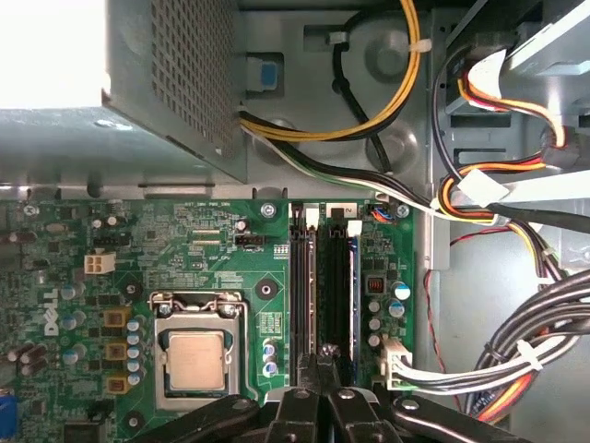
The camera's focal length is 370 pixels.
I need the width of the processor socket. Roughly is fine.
Roughly 31 millimetres.
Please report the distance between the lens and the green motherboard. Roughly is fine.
Roughly 202 millimetres.
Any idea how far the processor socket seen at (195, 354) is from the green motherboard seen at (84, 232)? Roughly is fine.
Roughly 92 millimetres.
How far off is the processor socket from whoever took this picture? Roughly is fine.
Roughly 196 millimetres.
